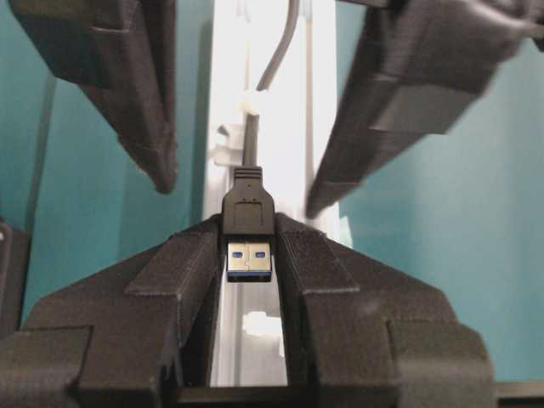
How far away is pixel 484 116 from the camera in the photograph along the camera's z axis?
28.0 centimetres

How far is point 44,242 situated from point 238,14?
0.150 metres

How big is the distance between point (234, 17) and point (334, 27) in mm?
51

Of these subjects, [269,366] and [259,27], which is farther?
[259,27]

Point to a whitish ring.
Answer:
[248, 110]

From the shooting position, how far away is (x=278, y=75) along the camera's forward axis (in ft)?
0.876

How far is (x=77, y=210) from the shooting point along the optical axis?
26.8 cm

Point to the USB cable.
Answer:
(248, 205)

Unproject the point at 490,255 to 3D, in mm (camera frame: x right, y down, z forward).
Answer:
(110, 26, 260)

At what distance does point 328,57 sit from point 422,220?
0.093 m

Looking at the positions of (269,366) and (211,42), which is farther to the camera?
(211,42)

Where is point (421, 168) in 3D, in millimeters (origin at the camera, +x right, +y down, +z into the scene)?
(80, -16, 273)

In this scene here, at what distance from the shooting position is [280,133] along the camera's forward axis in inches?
10.16

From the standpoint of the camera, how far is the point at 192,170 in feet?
0.897

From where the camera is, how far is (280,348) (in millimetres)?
226

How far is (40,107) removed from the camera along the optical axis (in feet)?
0.934

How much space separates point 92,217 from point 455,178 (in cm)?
18.2

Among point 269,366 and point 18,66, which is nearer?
point 269,366

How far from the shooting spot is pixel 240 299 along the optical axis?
0.233m
